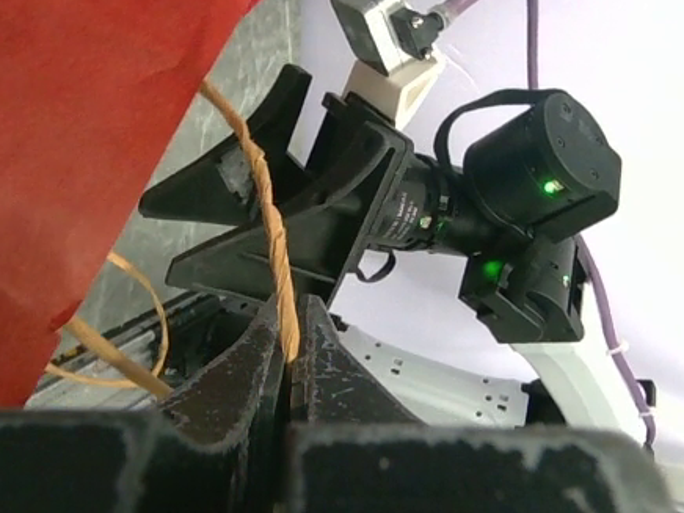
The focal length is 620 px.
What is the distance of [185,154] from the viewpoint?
603 millimetres

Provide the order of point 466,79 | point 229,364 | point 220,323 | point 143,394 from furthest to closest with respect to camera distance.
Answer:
point 466,79, point 220,323, point 143,394, point 229,364

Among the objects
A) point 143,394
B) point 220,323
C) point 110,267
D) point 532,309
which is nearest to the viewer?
point 532,309

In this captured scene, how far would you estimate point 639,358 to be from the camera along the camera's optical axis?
0.811m

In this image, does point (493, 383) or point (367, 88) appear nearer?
point (367, 88)

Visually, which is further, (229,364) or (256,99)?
(256,99)

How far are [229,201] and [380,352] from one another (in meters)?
0.297

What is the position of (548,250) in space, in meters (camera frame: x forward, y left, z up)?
(0.385, -0.128, 0.004)

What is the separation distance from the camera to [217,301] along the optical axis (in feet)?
2.237

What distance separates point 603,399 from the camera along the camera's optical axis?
1.546ft

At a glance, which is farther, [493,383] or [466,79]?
[466,79]

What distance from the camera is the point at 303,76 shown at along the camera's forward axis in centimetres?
34.3

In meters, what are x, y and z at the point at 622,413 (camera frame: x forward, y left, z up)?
(0.488, -0.218, -0.122)

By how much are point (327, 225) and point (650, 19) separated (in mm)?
588

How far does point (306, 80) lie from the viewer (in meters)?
0.345

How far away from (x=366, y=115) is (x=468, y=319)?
24.42 inches

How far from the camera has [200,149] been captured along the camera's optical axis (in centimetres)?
62.4

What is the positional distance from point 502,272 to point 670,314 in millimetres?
509

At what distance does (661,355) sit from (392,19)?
678 millimetres

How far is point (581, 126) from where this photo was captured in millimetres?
332

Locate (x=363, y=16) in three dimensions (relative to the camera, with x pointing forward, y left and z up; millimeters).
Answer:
(294, -10, 117)

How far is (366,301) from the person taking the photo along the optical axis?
94.1cm

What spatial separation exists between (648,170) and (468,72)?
249 mm
